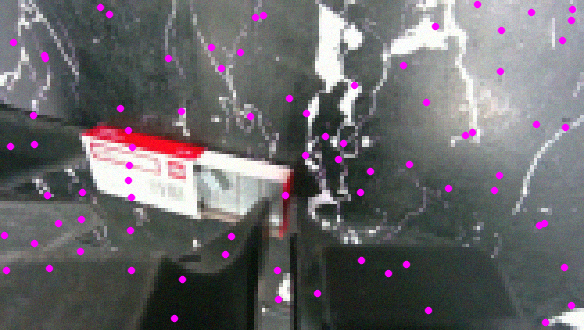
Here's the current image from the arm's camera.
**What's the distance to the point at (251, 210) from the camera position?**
Approx. 12.2 cm.

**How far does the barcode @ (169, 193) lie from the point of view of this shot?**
Approx. 16.0 cm.

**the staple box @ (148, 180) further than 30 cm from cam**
No.

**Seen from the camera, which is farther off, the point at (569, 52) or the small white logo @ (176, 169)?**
The small white logo @ (176, 169).

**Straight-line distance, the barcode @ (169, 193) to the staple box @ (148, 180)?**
Approx. 1.3 cm.

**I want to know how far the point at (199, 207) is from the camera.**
Approx. 16.9 cm.

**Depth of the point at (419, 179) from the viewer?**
Approx. 13.4 cm.

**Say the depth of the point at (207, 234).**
Approx. 19.6 cm.

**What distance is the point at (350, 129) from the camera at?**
Approx. 13.0 cm.

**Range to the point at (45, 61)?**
Approx. 15.7 cm.

